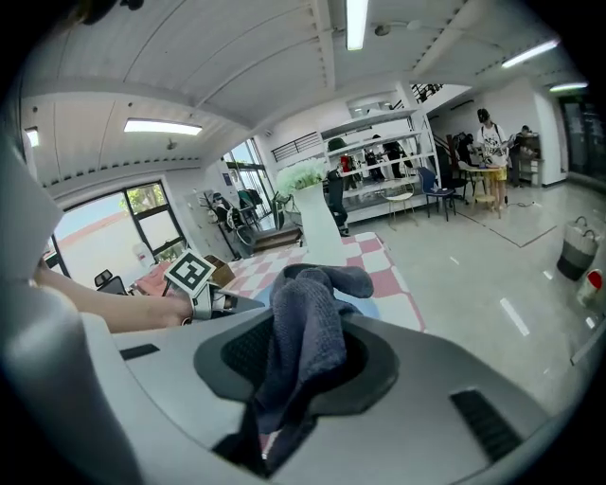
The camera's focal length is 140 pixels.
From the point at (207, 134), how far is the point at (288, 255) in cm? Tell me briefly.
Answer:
roughly 360 centimeters
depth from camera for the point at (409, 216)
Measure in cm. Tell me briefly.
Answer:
About 225 centimeters.
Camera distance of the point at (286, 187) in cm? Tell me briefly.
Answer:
Depth: 29 centimeters.
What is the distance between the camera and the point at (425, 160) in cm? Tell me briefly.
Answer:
Around 201 centimeters.
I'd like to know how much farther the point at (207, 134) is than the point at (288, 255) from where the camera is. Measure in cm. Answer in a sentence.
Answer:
Depth difference is 183 centimeters.
